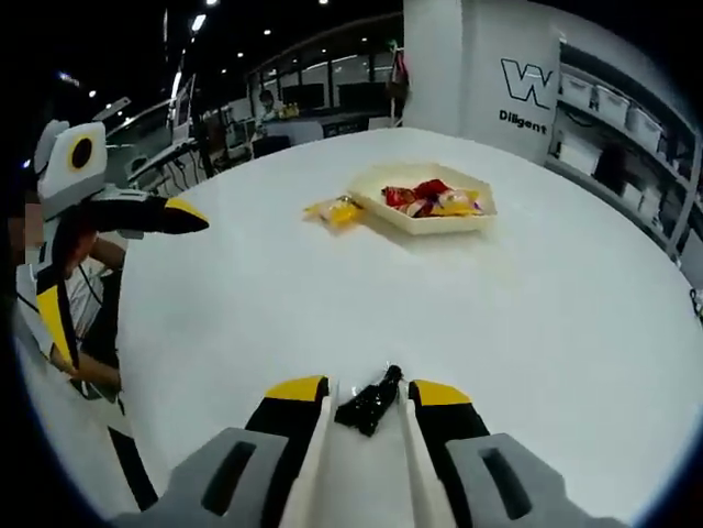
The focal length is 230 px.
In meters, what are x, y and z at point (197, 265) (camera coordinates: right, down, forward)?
(-0.210, -0.012, 0.235)

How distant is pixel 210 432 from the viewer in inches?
4.17

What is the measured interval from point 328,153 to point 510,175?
495 millimetres

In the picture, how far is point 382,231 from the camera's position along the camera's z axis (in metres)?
0.272

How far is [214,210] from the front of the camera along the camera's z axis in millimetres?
348

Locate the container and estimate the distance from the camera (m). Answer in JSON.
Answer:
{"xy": [424, 220], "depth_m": 0.230}

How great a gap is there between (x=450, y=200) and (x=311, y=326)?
7.69 inches

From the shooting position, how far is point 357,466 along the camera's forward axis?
0.101 meters

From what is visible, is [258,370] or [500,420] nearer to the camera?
[500,420]

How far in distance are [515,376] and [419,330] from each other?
0.087 m

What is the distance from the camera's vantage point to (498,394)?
0.128 metres

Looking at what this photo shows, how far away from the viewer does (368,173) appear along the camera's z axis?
348mm

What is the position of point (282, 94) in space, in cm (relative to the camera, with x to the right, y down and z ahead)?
(-97.5, -214.9, 200.9)

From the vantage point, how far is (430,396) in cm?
8.8

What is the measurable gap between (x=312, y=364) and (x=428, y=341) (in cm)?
8.7

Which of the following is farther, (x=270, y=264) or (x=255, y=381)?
(x=270, y=264)

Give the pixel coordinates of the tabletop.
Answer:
[571,330]

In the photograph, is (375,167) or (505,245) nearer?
(505,245)

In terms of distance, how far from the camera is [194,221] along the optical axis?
16.1 cm

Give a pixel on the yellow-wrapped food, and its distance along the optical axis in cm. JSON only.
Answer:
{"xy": [334, 208], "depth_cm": 27.4}
